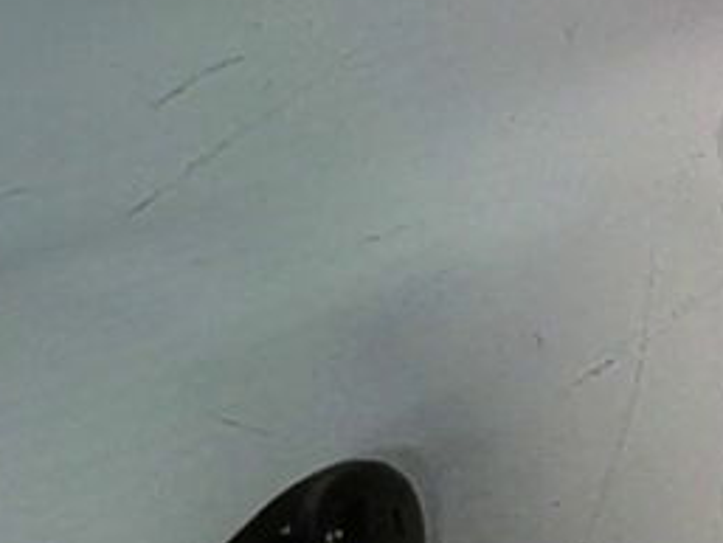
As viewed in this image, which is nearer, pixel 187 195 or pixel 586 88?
pixel 187 195

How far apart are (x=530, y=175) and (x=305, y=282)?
0.040 meters

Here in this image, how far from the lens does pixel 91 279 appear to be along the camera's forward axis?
12.5cm

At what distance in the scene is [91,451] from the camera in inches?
4.46

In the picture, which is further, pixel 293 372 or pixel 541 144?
pixel 541 144

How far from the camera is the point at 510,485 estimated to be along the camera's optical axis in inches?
4.73

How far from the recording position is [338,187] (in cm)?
13.9

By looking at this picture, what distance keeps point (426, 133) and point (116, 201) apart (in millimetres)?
48

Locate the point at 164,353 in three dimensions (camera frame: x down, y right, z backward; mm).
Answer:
(11, -25, -122)

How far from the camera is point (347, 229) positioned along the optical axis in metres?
0.136

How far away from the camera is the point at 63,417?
11.5 cm

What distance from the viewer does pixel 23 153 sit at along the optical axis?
0.439 feet

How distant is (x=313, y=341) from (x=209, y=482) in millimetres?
23

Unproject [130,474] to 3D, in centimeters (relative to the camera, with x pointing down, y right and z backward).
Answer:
(2.5, -2.7, -11.3)

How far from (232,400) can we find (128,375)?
1.4 cm

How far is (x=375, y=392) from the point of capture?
0.124 meters

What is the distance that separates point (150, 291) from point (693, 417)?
76 millimetres

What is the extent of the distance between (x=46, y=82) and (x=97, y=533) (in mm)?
71

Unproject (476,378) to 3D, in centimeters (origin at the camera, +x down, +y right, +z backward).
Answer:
(1.4, 1.5, -12.7)

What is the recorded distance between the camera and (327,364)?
12.5 cm
